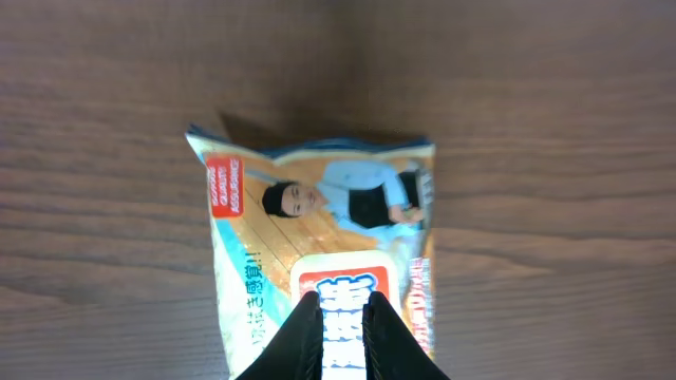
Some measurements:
**Question:** What distance separates point (x=289, y=29) from point (x=469, y=173) (inches)? No need to be exact.
**Answer:** 5 inches

**Question:** Estimate how far from the lens point (x=469, y=173) is. In inches, please. No need to be exact.
**Answer:** 8 inches

**Question:** How far is point (x=336, y=62) from me, looking through this camera (inches)? No need to be exact.
**Answer:** 8 inches

**Question:** Say which is more distant from the camera: point (x=72, y=317) or point (x=487, y=73).
**Answer:** Point (x=487, y=73)

**Question:** What's the camera depth reading for point (x=289, y=29) (inches)? No need to be exact.
**Answer:** 8 inches

**Question:** Where along the depth axis is point (x=176, y=57), counting from the camera (inches)? No need to be exact.
**Answer:** 8 inches

**Question:** Point (x=141, y=90): more than 13 inches from the lens or not? Answer yes or no.
**Answer:** No

